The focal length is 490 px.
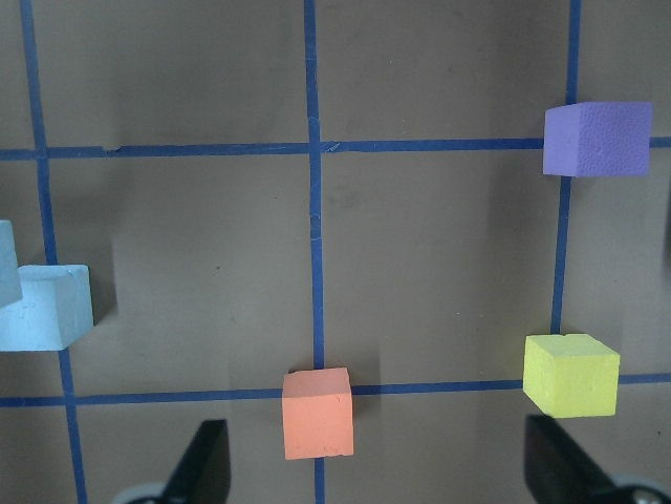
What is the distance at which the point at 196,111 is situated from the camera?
43.5cm

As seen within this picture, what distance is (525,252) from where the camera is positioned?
472 millimetres

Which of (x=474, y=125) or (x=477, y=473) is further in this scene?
(x=477, y=473)

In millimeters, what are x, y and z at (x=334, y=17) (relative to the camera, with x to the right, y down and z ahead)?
(-2, -205, 426)

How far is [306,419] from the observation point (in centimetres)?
42.9

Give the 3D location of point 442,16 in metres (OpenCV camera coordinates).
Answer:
(0.093, -0.208, 0.430)

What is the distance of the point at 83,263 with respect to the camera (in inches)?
17.94

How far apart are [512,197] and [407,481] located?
309mm

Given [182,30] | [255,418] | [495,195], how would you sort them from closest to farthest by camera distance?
1. [182,30]
2. [495,195]
3. [255,418]

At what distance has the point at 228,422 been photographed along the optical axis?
49.0cm

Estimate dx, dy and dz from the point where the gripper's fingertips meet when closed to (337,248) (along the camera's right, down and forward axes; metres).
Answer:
(-0.012, -0.061, 0.303)

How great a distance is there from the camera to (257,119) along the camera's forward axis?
1.440 ft

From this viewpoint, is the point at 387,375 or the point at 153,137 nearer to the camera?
the point at 153,137

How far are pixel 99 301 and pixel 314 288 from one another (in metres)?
0.204

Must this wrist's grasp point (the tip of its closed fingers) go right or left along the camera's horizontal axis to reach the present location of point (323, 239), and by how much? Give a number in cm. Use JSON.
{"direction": "left", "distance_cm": 2.5}

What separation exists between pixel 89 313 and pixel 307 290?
0.671ft

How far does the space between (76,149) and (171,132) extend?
0.087 meters

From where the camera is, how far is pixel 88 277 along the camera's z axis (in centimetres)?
45.8

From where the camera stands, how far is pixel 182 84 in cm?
43.1

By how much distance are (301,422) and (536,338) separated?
241 millimetres

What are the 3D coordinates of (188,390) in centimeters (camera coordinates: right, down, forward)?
(-14.8, 13.6, 48.2)

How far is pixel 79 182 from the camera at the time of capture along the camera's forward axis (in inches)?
17.41

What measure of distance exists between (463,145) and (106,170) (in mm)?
327

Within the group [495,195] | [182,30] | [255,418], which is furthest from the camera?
[255,418]

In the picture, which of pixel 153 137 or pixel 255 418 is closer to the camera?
pixel 153 137

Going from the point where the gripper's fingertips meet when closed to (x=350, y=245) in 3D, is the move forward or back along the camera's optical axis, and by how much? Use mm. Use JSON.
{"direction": "forward", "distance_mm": 303}

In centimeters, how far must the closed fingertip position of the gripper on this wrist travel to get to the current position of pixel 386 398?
34.7
